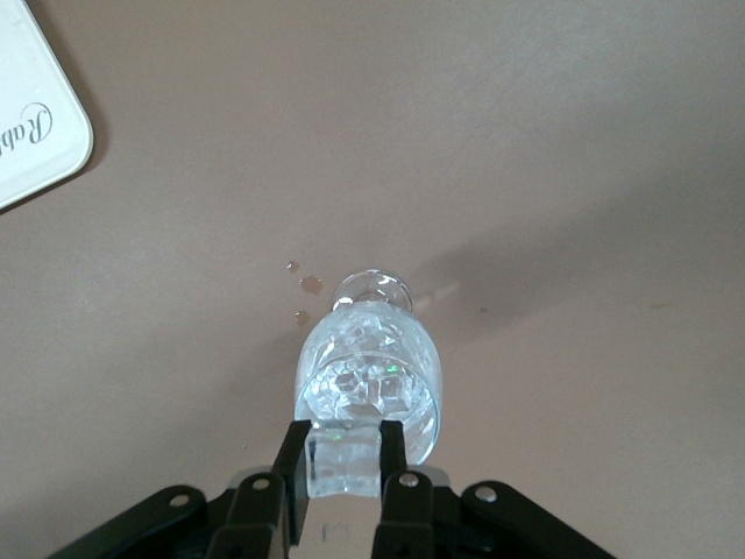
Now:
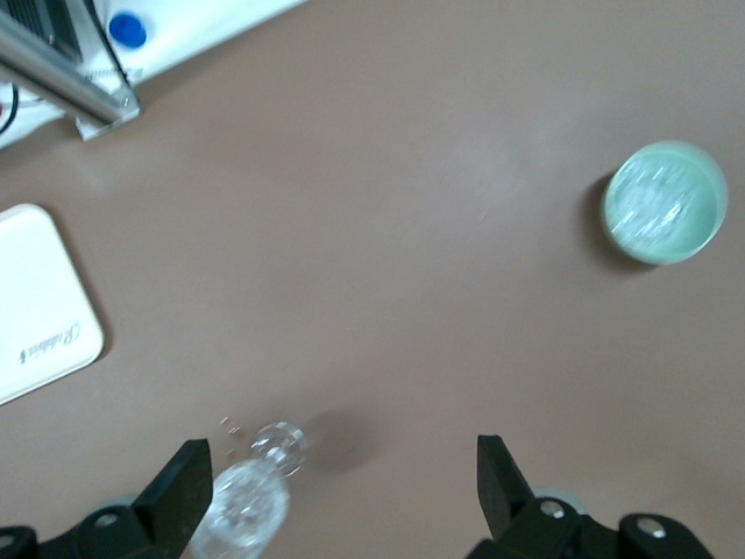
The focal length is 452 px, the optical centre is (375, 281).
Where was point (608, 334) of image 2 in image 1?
out of view
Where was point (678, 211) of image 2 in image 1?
out of view
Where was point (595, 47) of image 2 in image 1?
out of view
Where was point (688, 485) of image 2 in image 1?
out of view
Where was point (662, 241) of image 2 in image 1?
out of view
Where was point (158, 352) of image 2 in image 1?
[183, 156]
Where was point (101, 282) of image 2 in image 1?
[79, 36]
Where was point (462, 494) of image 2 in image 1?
[644, 372]
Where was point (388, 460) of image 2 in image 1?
[539, 323]
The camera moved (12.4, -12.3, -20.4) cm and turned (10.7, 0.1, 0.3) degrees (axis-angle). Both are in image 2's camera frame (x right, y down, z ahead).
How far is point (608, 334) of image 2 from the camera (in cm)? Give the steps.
In image 1: out of view, so can't triangulate
Depth by eye ≈ 56.9 cm
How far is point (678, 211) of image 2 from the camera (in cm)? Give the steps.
In image 1: out of view, so can't triangulate
Depth by eye ≈ 53.8 cm
